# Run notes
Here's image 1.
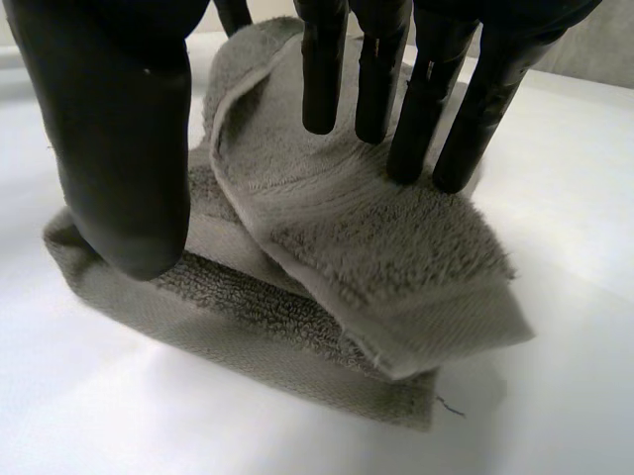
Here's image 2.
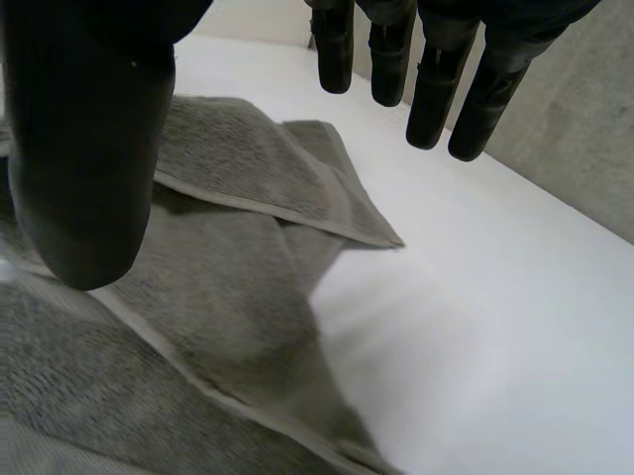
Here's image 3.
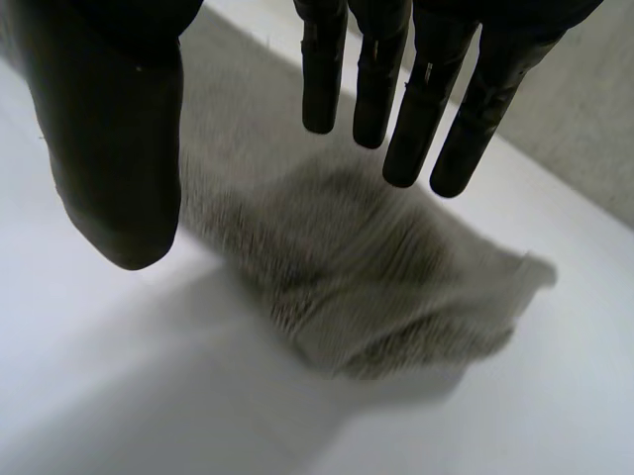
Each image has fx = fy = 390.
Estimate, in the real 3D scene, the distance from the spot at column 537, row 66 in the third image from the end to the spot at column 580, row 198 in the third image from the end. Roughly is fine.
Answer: It comes to 0.48 metres.
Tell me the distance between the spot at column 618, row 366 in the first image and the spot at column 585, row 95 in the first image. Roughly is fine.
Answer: 0.48 metres
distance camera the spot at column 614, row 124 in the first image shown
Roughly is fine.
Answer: The camera is 0.40 metres from the spot at column 614, row 124 in the first image shown.
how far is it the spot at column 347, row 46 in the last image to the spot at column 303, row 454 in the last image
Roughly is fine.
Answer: Estimated: 0.56 metres.
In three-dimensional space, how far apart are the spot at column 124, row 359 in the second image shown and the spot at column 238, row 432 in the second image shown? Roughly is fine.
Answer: I'd say 0.08 metres.
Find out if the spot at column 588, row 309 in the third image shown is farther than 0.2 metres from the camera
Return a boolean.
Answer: True
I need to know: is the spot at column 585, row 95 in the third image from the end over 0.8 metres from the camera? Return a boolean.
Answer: False
